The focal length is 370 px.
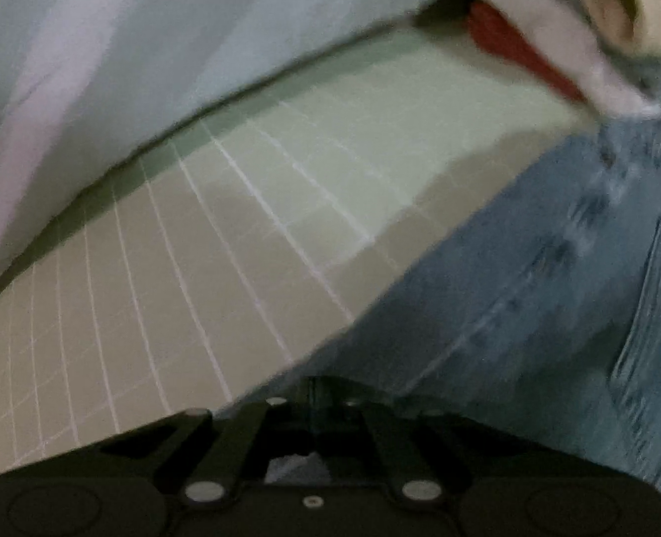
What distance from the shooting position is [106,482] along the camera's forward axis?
0.048m

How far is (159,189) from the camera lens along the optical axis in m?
0.310

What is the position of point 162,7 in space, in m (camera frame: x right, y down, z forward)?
(-0.135, -0.221, 0.230)

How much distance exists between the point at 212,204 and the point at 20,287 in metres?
0.237

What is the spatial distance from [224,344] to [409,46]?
0.405 m

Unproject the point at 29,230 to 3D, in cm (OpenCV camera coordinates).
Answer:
(-31.5, -4.6, 29.5)

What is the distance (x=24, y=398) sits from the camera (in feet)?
0.680

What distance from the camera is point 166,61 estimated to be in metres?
0.269

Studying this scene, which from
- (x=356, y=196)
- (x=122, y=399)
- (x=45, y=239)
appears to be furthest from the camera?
(x=45, y=239)

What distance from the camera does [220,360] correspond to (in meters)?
0.198

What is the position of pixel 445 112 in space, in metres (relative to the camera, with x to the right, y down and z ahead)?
(0.102, -0.139, 0.298)

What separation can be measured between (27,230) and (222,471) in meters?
0.387

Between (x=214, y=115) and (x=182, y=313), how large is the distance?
0.812 ft

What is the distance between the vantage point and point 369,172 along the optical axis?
0.265 metres

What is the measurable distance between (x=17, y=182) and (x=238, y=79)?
0.781 feet

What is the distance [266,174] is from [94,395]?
0.682ft

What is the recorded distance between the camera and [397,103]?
1.039ft

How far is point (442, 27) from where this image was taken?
0.424m

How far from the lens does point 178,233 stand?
0.267m

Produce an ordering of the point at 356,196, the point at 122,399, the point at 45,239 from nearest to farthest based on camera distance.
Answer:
the point at 122,399 < the point at 356,196 < the point at 45,239

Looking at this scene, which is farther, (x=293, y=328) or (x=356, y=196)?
(x=356, y=196)

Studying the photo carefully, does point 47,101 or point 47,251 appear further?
point 47,251

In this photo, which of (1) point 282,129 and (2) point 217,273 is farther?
(1) point 282,129
